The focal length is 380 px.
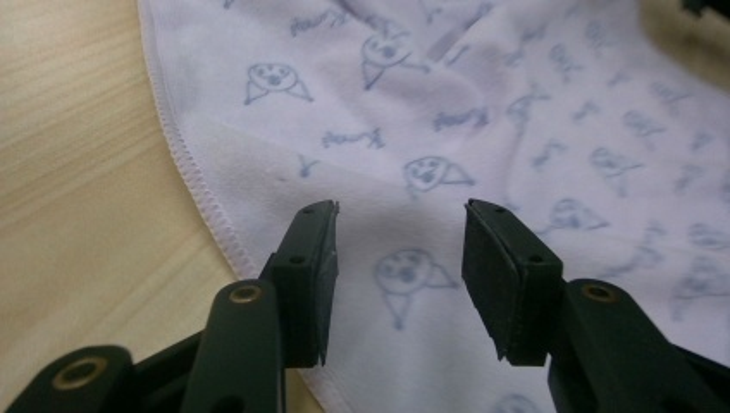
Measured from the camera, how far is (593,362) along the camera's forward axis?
56 millimetres

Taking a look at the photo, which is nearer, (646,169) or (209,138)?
(209,138)

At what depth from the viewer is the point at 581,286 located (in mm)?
69

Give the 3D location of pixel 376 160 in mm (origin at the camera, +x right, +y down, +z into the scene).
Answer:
(4, -17, 141)

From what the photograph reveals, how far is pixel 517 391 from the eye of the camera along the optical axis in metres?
0.106

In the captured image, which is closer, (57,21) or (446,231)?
(446,231)

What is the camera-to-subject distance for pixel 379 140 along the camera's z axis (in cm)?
15.1

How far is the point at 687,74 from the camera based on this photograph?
0.909ft

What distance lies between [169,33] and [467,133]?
136mm

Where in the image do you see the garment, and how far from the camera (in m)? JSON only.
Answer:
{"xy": [481, 121], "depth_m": 0.181}

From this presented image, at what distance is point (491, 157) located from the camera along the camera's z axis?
0.170 metres

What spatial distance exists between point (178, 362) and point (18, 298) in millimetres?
75

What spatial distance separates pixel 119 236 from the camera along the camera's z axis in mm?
118

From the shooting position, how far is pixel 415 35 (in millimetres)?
195

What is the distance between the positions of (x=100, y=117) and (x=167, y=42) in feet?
0.136

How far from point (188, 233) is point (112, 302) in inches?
1.14

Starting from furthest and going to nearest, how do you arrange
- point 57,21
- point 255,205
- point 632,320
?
point 57,21 → point 255,205 → point 632,320

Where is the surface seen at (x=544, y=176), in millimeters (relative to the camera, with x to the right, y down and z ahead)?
(85, -14, 177)
